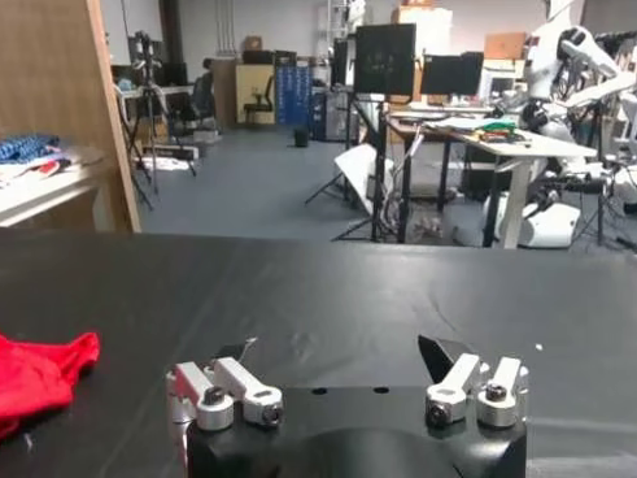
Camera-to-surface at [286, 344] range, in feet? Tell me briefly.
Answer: The surface at [286, 344] sits about 1.4 ft away.
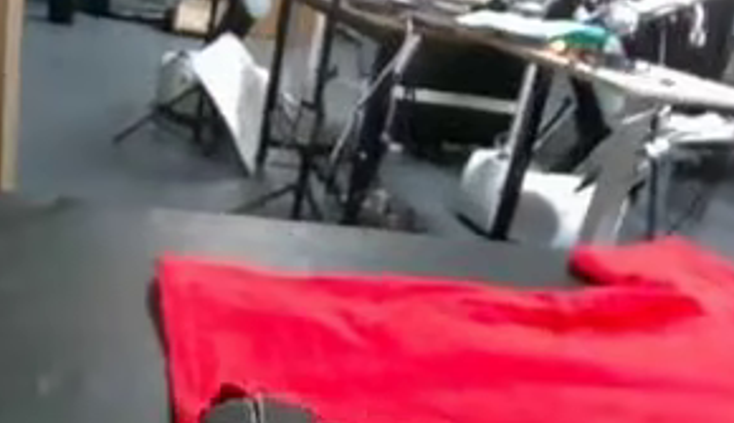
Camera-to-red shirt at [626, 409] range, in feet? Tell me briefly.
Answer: The red shirt at [626, 409] sits about 1.4 ft away.
